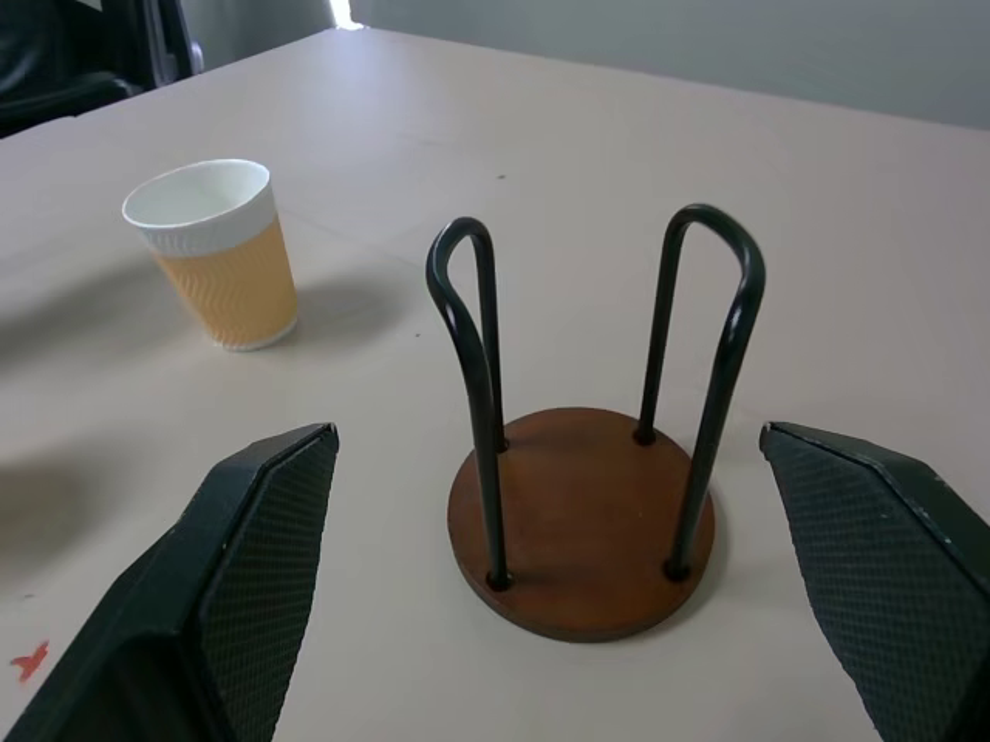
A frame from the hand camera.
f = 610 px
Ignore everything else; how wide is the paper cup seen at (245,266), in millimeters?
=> ~60 millimeters
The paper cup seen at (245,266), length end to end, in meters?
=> ~0.103 meters
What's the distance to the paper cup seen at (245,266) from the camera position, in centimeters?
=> ~31.1 centimeters
